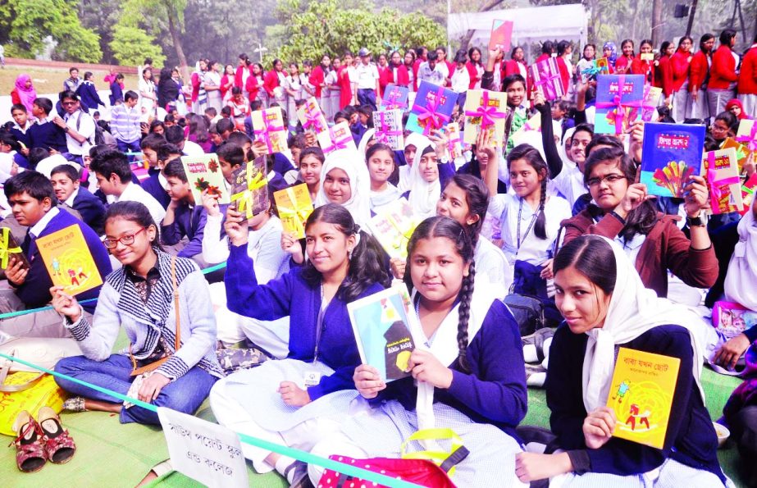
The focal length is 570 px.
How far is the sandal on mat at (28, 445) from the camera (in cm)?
282.2
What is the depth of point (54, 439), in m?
2.881
